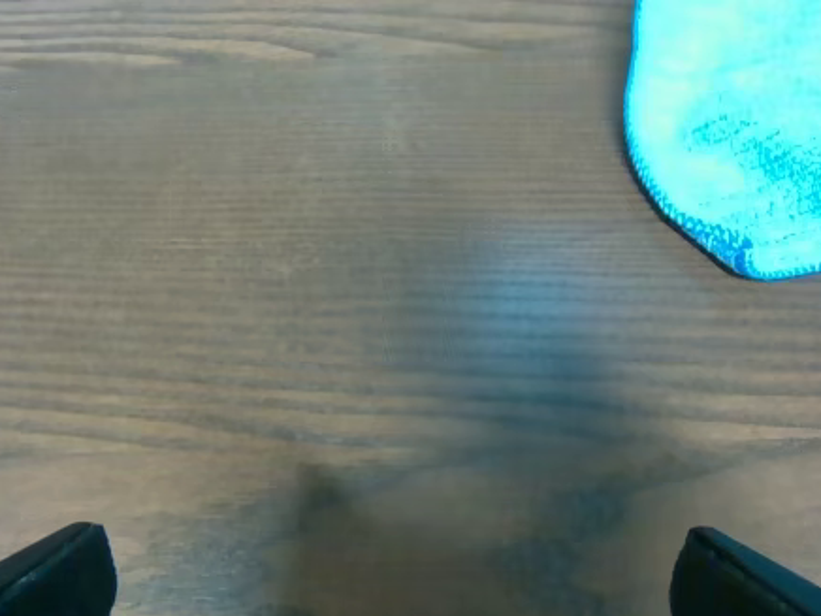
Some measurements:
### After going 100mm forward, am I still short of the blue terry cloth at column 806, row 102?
yes

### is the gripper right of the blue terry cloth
no

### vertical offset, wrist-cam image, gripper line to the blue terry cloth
up 52mm

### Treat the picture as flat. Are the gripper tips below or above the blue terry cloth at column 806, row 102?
below

